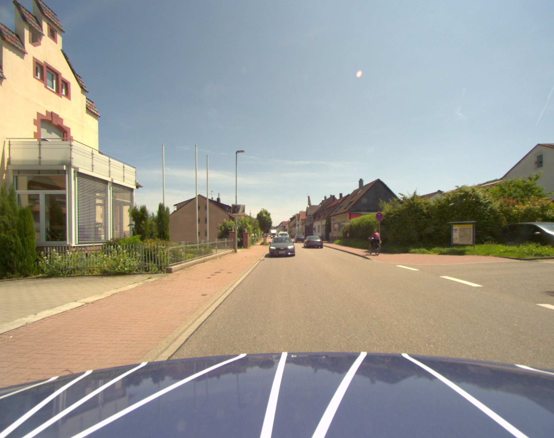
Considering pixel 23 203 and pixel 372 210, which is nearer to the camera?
pixel 23 203

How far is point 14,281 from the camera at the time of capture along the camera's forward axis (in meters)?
9.18

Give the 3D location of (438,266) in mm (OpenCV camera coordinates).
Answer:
(7478, 2195, 10387)

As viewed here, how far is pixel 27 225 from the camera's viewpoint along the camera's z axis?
9211mm

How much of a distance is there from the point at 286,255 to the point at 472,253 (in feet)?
34.7

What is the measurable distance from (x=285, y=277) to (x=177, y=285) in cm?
378

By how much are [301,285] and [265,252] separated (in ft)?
43.2

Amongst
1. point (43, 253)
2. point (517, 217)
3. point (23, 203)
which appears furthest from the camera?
point (517, 217)

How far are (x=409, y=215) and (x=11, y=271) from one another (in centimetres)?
2062

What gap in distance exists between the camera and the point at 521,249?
10820 mm

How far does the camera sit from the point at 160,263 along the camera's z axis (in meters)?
9.34

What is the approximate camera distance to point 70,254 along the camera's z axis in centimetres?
1007

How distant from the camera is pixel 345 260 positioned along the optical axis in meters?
14.2

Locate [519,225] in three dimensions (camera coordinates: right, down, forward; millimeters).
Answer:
(15801, 435, 14591)

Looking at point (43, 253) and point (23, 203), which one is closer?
point (43, 253)

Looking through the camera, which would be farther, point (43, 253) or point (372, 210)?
point (372, 210)

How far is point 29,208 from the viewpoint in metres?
10.1

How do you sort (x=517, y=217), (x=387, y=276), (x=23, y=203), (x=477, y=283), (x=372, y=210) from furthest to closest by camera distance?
(x=372, y=210) > (x=517, y=217) > (x=23, y=203) > (x=387, y=276) > (x=477, y=283)

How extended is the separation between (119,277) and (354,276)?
8688 mm

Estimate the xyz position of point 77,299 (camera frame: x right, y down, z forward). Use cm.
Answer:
(-505, 207, 601)

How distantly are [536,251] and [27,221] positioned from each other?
70.2ft

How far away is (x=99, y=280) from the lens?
8700 mm

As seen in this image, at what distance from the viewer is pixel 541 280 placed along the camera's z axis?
6.67 meters
